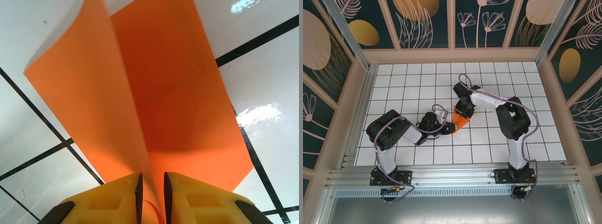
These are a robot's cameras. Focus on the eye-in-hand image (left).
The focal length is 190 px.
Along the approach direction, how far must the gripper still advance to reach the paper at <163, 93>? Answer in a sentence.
The forward offset of the paper at <163, 93> from the gripper's fingertips along the gripper's axis is 1.8cm.
